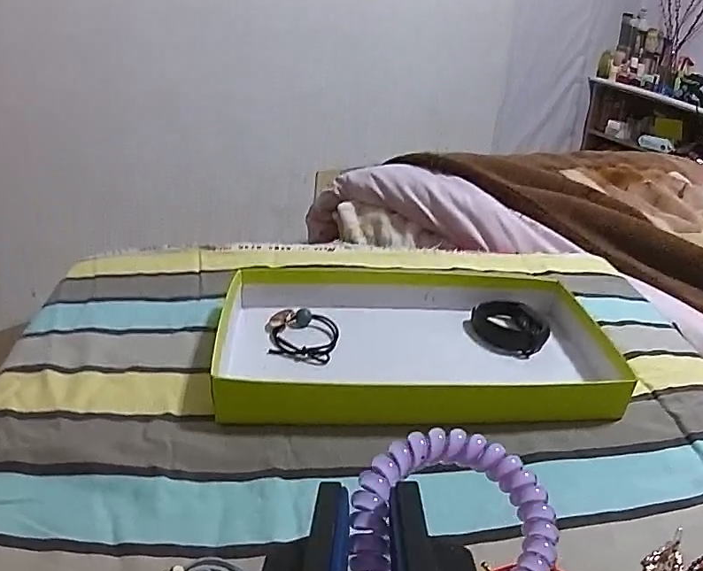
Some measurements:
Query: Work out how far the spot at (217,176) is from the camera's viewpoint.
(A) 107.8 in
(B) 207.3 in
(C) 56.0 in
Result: (C)
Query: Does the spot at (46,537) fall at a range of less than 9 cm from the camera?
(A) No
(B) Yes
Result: (A)
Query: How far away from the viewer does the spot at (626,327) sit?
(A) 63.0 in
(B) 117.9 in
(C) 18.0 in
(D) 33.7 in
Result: (C)
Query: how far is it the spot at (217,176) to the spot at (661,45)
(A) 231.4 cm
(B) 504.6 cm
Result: (A)
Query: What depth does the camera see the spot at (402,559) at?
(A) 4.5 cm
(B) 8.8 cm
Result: (B)
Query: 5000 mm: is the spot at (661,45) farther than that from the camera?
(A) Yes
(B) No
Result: (B)
